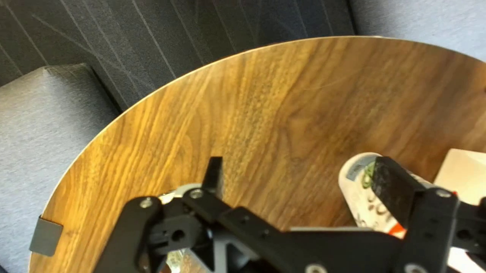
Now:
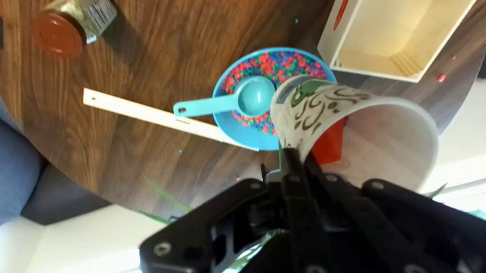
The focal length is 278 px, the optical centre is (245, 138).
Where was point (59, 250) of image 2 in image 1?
out of view
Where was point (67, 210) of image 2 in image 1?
out of view
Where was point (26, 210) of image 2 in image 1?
out of view
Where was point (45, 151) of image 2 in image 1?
out of view
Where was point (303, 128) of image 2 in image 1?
moved
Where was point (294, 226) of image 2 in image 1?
on the gripper
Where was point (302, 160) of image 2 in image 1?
on the gripper
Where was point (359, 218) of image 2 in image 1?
on the gripper
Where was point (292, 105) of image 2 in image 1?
moved
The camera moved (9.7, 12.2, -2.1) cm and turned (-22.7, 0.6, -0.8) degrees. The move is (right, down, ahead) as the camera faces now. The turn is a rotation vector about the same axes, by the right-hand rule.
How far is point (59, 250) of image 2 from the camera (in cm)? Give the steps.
Same point in image 1: out of view, so can't triangulate
Estimated depth ≈ 158.1 cm
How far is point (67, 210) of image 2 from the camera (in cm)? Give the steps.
Same point in image 1: out of view, so can't triangulate
Estimated depth ≈ 153.4 cm
